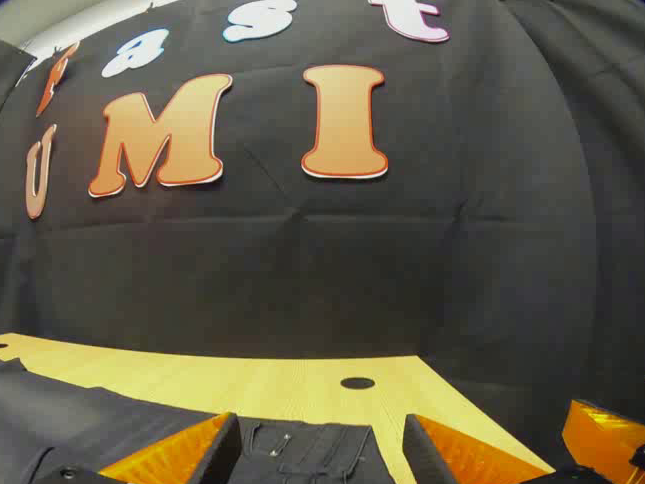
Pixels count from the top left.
> For the table seen at 284,384 and pixel 271,242, whose distance to the camera is larger? Tell me briefly.
My answer is pixel 271,242.
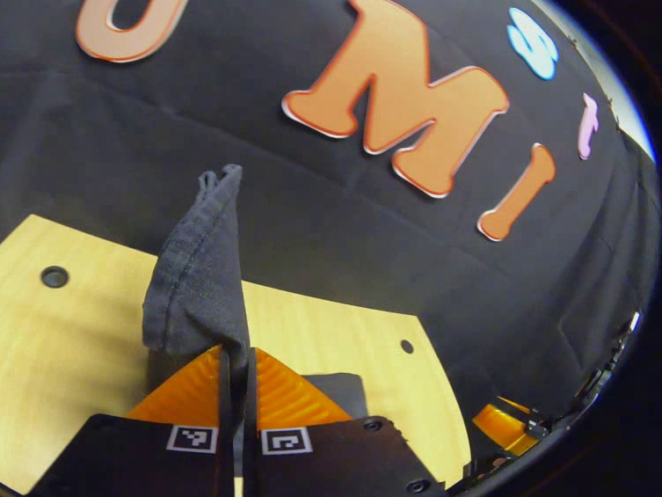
> For the table seen at 29,367 and pixel 422,54, whose distance to the camera is larger? Tell me briefly.
My answer is pixel 422,54.
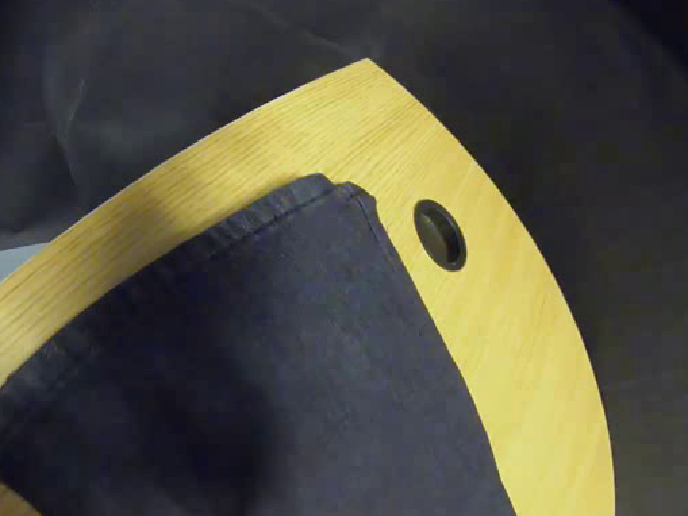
> For the jeans seen at 280,401 and pixel 288,137, whose distance to the camera is larger? Tell me briefly.
My answer is pixel 288,137.
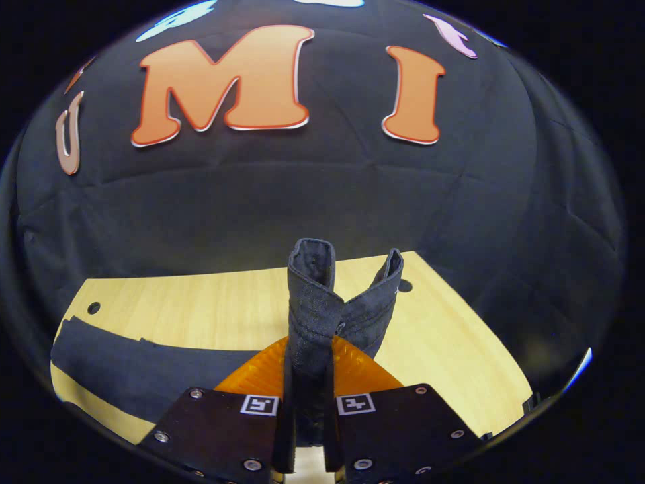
> For pixel 297,215 and pixel 443,362, whose distance to the camera is larger? Tell me briefly.
My answer is pixel 297,215.
